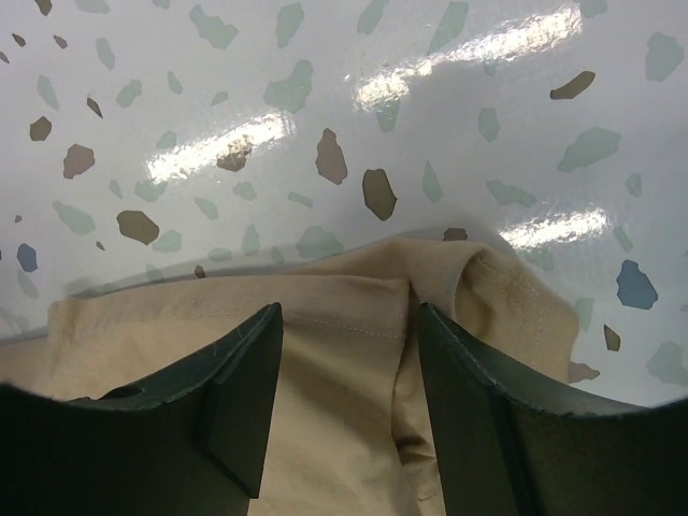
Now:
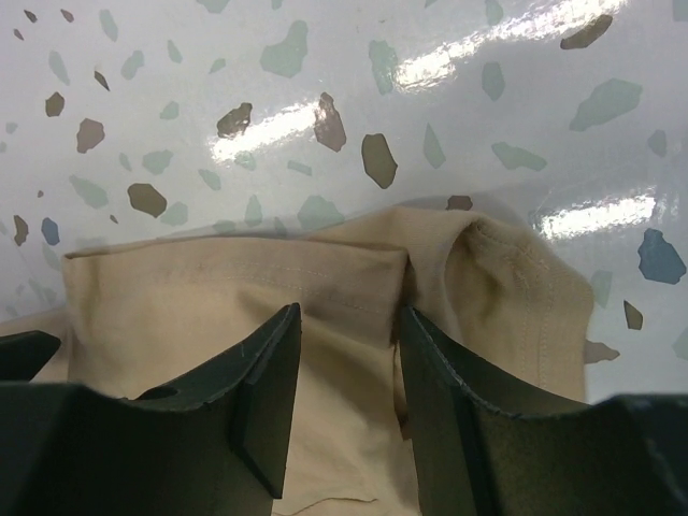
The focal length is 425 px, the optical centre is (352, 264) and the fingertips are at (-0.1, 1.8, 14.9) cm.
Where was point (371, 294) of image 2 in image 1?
[376, 319]
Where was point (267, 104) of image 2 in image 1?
[268, 137]
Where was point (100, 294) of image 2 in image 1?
[81, 333]
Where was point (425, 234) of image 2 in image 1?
[429, 263]
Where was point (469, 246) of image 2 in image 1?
[467, 276]
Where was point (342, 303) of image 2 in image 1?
[345, 330]
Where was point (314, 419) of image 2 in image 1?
[313, 447]
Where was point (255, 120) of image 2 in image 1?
[256, 152]
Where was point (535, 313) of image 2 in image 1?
[526, 337]
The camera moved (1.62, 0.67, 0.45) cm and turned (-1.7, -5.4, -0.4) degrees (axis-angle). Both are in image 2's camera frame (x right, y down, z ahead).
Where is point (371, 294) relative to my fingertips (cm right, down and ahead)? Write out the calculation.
In image 1: (376, 319)
Lens distortion: small
Without the rotation = (376, 319) rotated by (1.7, 5.4, 0.4) degrees = (416, 307)
Disparity in x = 416 − 371 = 45 px
Pixels from centre = 416 − 352 = 64 px
Depth = (focal length × move right − pixels from centre × move ahead) ÷ disparity = (425 × 1.62 − 64 × 0.45) ÷ 45 = (688.5 − 28.8) ÷ 45 = 659.7 ÷ 45 = 14.7 cm
Right of the camera = (x − centre x) × depth ÷ focal length = (371 − 352) × 14.7 ÷ 425 = 0.7 cm
Down from the camera = (y − centre y) × depth ÷ focal length = (294 − 264) × 14.7 ÷ 425 = 1.0 cm
Offset = (right, down, depth) − fingertips = (0.7, 1.0, 14.7) − (-0.1, 1.8, 14.9) = (0.8, -0.8, -0.2) cm
Is that point where the fingertips would close? yes
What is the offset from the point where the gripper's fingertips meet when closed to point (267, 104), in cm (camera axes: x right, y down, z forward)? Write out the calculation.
In image 1: (268, 137)
Lens distortion: small
Without the rotation = (268, 137) rotated by (1.7, 5.4, 0.4) degrees = (309, 125)
Disparity in x = 309 − 267 = 42 px
Pixels from centre = 309 − 352 = -43 px
Depth = (focal length × move right − pixels from centre × move ahead) ÷ disparity = (425 × 1.62 − (-43) × 0.45) ÷ 42 = (688.5 − (-19.35)) ÷ 42 = 707.85 ÷ 42 = 16.9 cm
Right of the camera = (x − centre x) × depth ÷ focal length = (267 − 352) × 16.9 ÷ 425 = -3.4 cm
Down from the camera = (y − centre y) × depth ÷ focal length = (104 − 264) × 16.9 ÷ 425 = -6.4 cm
Offset = (right, down, depth) − fingertips = (-3.4, -6.4, 16.9) − (-0.1, 1.8, 14.9) = (-3.3, -8.2, 2.0) cm
Is that point where the fingertips would close? no
